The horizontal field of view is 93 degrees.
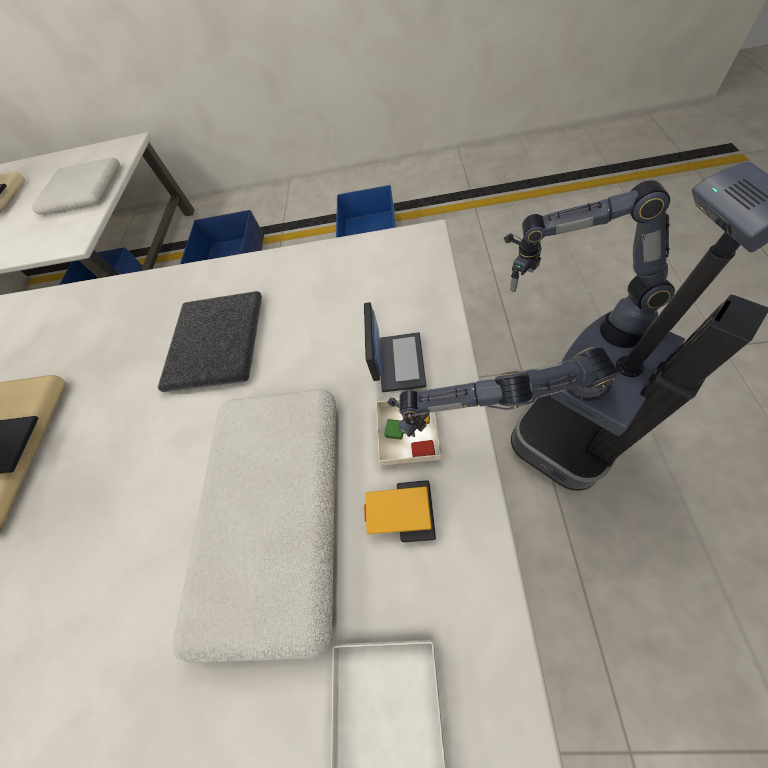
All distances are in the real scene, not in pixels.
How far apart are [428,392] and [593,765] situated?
169.2 cm

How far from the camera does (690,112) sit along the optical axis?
338.4cm

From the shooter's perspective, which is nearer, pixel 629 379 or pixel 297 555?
pixel 297 555

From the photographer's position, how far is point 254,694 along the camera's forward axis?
1097mm

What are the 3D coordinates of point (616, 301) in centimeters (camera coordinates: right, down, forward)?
(160.5, -56.9, 249.8)

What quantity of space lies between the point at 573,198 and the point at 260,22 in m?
2.865

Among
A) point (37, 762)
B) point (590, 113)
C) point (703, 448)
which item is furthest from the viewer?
point (590, 113)

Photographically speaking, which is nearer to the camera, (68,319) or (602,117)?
(68,319)

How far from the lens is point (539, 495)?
1969 mm

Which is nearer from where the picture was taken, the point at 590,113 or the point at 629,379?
the point at 629,379

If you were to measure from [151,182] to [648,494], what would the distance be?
5100 mm

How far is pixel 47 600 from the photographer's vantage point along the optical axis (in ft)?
4.371

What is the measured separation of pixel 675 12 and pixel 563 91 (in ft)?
2.807

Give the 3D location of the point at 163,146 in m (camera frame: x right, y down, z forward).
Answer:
(-2.161, -2.328, 3.547)

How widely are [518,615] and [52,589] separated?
1.663 meters

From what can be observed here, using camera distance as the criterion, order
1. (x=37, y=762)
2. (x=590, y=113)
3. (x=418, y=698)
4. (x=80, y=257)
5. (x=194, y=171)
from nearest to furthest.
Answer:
(x=418, y=698) < (x=37, y=762) < (x=80, y=257) < (x=590, y=113) < (x=194, y=171)

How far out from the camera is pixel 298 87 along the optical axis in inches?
125.70

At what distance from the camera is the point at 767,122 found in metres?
3.150

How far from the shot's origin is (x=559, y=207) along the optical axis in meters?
3.038

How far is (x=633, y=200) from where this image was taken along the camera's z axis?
41.54 inches

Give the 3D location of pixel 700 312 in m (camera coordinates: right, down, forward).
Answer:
(2.061, -0.466, 2.356)

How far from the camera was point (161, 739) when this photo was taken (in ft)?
3.540

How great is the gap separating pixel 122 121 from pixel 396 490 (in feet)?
14.005
